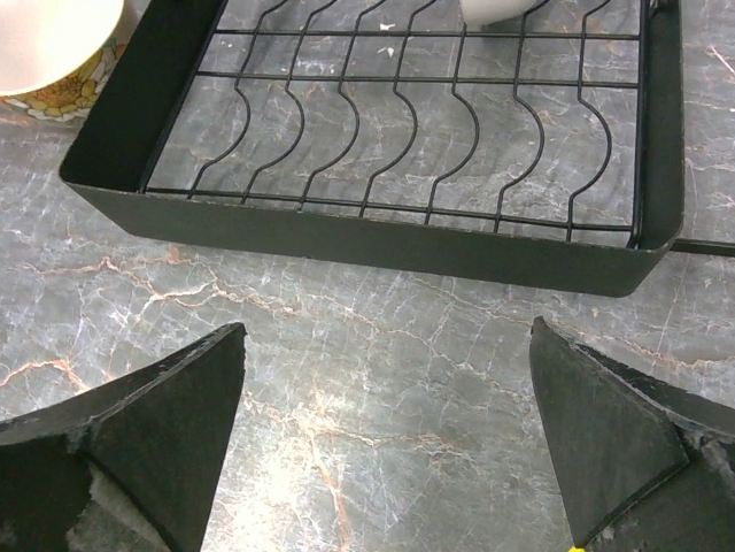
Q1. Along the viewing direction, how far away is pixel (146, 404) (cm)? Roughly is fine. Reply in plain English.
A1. The range from the camera to pixel (146, 404) is 9 centimetres.

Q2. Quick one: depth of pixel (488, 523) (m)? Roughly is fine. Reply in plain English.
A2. The distance between the lens and pixel (488, 523) is 0.22 metres.

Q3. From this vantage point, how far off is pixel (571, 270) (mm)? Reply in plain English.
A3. The depth of pixel (571, 270) is 216 millimetres.

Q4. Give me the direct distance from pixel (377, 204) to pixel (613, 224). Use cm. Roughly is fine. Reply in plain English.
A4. Pixel (377, 204) and pixel (613, 224) are 13 centimetres apart.

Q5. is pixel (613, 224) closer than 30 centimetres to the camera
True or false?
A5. true

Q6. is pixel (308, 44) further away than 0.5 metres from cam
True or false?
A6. false

